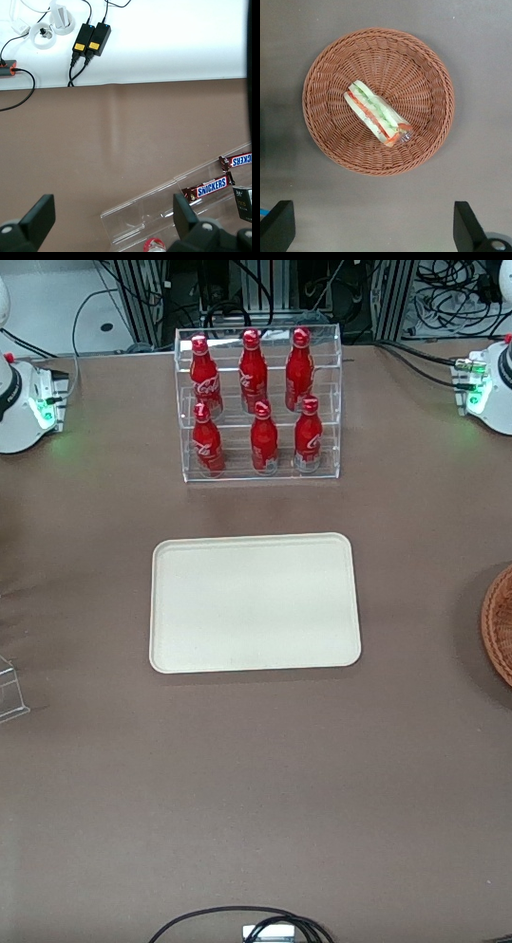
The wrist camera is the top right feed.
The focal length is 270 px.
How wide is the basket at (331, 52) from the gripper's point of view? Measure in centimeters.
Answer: About 29.2 cm, judging by the image.
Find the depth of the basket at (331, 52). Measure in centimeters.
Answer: I'd estimate 50.0 cm.
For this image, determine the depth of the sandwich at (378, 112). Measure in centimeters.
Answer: About 48.7 cm.
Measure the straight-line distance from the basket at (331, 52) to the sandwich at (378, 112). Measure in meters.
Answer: Estimated: 0.143 m.
